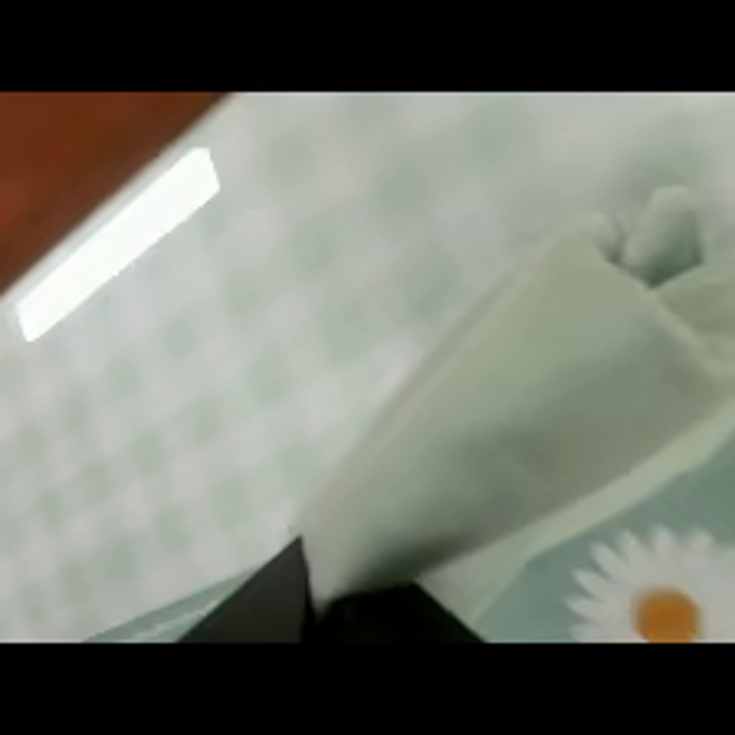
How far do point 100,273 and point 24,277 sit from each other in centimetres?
11.7

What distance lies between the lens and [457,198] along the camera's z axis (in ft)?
1.778

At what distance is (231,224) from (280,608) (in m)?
0.551

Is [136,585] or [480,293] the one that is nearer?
[480,293]

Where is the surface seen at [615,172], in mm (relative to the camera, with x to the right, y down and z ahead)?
(189, -151, 481)

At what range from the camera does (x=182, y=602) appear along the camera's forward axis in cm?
71.5

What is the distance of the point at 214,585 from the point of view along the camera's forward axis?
691mm

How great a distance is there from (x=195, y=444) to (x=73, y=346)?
0.608 ft

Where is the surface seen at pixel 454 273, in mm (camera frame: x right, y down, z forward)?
(98, -98, 547)

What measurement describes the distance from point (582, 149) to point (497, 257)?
0.087 metres

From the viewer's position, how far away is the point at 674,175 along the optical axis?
46.0 centimetres

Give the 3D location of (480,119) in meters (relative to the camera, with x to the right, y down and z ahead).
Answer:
(0.113, -0.203, 0.528)

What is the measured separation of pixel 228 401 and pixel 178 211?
0.180 metres

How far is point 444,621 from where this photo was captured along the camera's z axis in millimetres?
139

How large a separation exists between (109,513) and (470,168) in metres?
0.478

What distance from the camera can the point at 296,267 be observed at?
621 mm

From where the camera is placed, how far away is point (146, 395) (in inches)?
28.30

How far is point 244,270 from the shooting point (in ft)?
2.130

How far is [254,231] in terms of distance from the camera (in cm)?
64.2
